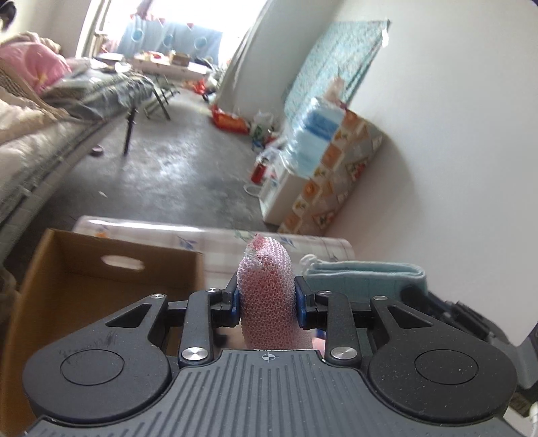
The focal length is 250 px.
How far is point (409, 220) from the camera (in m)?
0.781
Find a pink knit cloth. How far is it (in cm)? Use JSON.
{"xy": [265, 288], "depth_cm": 10.5}
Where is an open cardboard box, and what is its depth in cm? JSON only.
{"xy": [84, 268], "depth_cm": 35.9}
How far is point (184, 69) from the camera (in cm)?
203.2
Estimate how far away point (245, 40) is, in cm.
208.4
